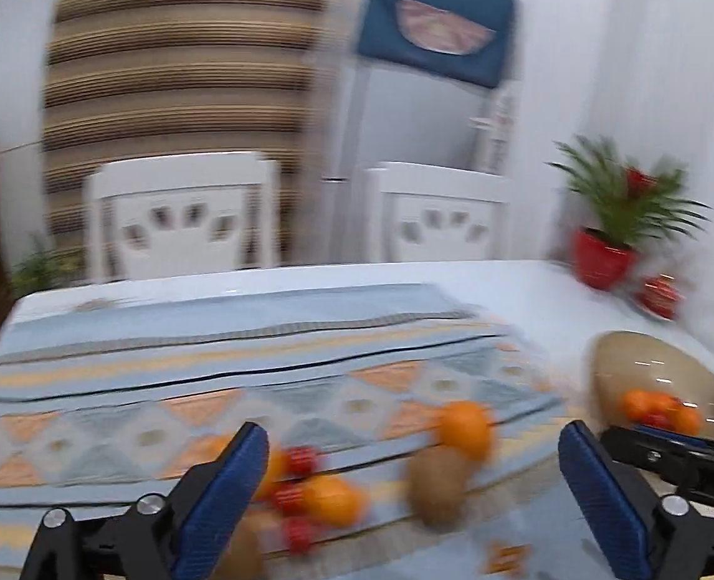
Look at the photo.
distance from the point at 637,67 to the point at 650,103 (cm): 10.4
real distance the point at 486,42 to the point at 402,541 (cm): 136.6
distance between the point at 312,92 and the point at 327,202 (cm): 57.6
